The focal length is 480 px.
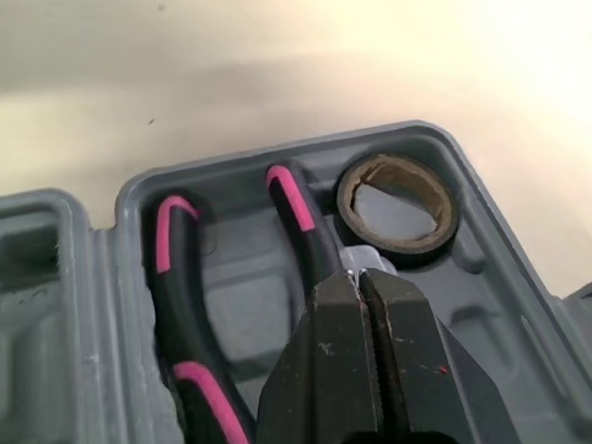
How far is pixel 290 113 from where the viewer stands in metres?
0.207

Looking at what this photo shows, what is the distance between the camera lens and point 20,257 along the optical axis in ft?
0.515

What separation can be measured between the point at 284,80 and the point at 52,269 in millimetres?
124

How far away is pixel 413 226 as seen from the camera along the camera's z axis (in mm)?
165

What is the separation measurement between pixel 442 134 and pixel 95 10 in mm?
185

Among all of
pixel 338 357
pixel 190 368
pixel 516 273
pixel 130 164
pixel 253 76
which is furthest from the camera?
pixel 253 76

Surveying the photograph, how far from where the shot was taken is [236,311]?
0.485 feet

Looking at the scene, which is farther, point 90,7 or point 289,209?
point 90,7

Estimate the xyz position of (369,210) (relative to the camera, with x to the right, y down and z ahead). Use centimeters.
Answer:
(2.6, -0.4, 16.8)

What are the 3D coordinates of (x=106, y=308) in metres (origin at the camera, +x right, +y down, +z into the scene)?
(-0.054, 0.025, 0.140)

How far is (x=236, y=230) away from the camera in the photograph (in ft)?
0.549

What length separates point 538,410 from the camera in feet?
0.420

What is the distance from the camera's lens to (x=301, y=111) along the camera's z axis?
20.8 centimetres

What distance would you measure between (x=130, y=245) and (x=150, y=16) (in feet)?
0.474

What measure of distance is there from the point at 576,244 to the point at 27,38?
0.256m

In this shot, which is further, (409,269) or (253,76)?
(253,76)

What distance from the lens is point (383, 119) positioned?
0.671ft

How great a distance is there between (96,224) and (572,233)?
173 mm

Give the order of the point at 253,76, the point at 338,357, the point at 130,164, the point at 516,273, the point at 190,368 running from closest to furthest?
the point at 338,357
the point at 190,368
the point at 516,273
the point at 130,164
the point at 253,76

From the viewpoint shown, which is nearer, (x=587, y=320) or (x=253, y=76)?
(x=587, y=320)

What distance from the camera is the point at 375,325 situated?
0.072 metres

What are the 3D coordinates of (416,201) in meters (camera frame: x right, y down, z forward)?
(0.044, -0.008, 0.171)
